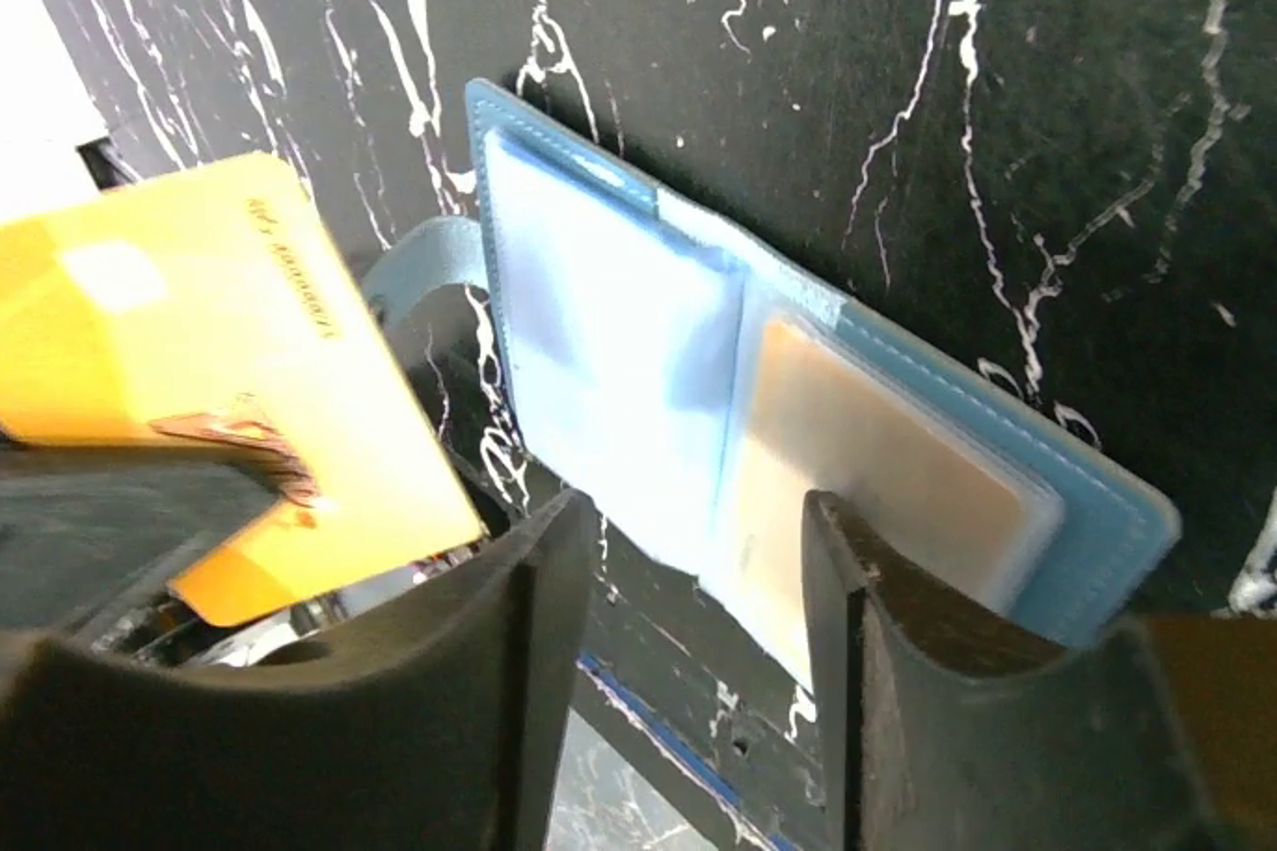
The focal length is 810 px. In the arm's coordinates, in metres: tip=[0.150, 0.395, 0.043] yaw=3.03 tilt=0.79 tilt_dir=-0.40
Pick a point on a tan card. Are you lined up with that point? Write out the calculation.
Tan card: pixel (857, 451)
Going straight down, the gripper lands at: (763, 457)
Offset right in the image: about 0.022 m
Offset up in the image: about 0.014 m
Image right, in the arm's axes = (cos(yaw), sin(yaw)) = (cos(3.03), sin(3.03)) = (-0.994, 0.111)
Image up, in the arm's axes = (-sin(yaw), cos(yaw)) = (-0.111, -0.994)
Move = offset right * image right + offset up * image up = 0.022 * (-0.994, 0.111) + 0.014 * (-0.111, -0.994) = (-0.023, -0.011) m
Goal = tip + move = (0.150, 0.395) + (-0.023, -0.011) = (0.127, 0.384) m
Distance to move = sqrt((-0.023)^2 + (-0.011)^2) = 0.025 m
Lined up (within 0.02 m)? 0.025 >= 0.02, so no
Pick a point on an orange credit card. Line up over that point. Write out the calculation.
Orange credit card: pixel (185, 369)
Going straight down, the gripper lands at: (763, 457)
Offset right in the image: about -0.049 m
Offset up in the image: about 0.037 m
Image right, in the arm's axes = (cos(yaw), sin(yaw)) = (cos(3.03), sin(3.03)) = (-0.994, 0.111)
Image up, in the arm's axes = (-sin(yaw), cos(yaw)) = (-0.111, -0.994)
Move = offset right * image right + offset up * image up = -0.049 * (-0.994, 0.111) + 0.037 * (-0.111, -0.994) = (0.045, -0.042) m
Goal = tip + move = (0.150, 0.395) + (0.045, -0.042) = (0.195, 0.353) m
Distance to move = sqrt(0.045^2 + (-0.042)^2) = 0.062 m
Lined up before moving (within 0.02 m)? 0.062 >= 0.02, so no
